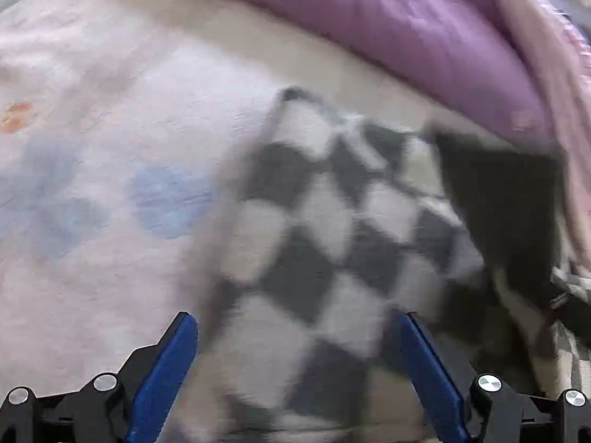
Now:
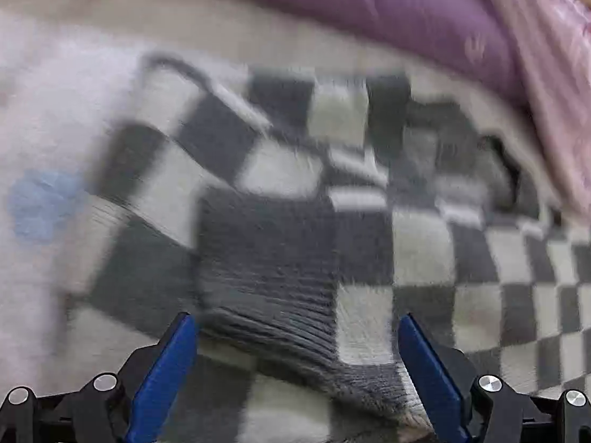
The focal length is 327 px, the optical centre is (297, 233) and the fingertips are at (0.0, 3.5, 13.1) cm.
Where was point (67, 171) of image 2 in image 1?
[198, 171]
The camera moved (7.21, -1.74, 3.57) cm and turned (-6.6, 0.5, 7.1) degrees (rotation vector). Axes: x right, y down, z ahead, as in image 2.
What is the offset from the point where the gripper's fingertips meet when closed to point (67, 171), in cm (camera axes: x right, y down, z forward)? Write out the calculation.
Same point in image 1: (198, 171)
Lens distortion: too large to triangulate
Estimated depth ≈ 16.9 cm
Right of the camera ≈ -14.8 cm
Down from the camera ≈ -4.0 cm
Offset = (right, down, depth) - fingertips = (-14.8, -4.0, 16.9) - (0.0, 3.5, 13.1) = (-14.8, -7.5, 3.8) cm
Between the fingers? no
